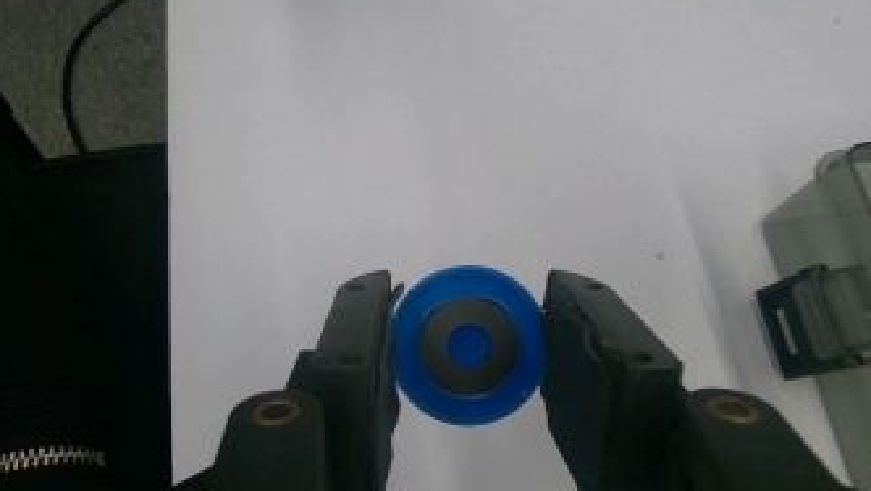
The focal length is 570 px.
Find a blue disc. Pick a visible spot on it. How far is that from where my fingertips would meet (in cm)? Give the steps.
Where the fingertips would meet: at (464, 314), depth ≈ 11.2 cm
Blue disc: at (468, 287), depth ≈ 9.0 cm
Forward = object depth − fingertip depth = 9.0 − 11.2 = -2.2 cm
Right of the fingertips ≈ -0.1 cm
Down from the fingertips ≈ -0.5 cm
Total distance = √(forward² + right² + down²) = √((-2.2)² + (-0.1)² + (-0.5)²) = 2.3 cm
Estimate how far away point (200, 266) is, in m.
0.176
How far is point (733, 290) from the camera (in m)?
0.174
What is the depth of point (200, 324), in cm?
17.0
